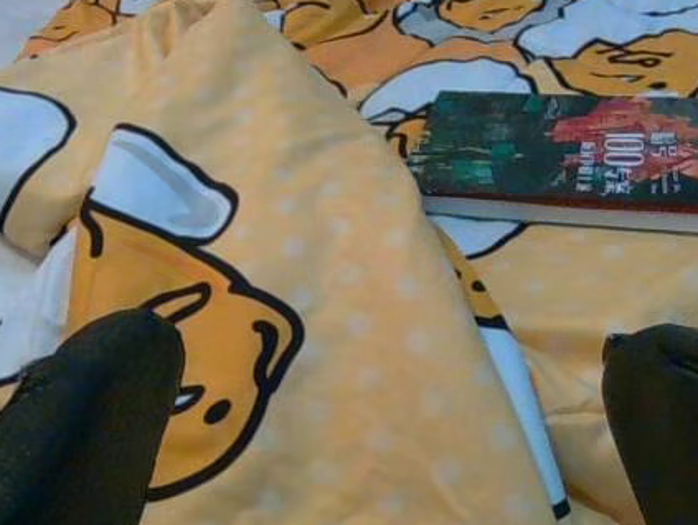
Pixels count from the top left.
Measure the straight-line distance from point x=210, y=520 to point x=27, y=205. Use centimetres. 26.3
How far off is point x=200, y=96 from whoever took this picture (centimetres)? 41.5
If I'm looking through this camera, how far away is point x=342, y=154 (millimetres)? 374
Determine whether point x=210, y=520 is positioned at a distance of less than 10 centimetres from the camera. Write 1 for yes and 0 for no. 0
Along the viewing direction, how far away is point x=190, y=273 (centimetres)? 32.7
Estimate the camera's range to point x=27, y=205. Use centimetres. 42.6
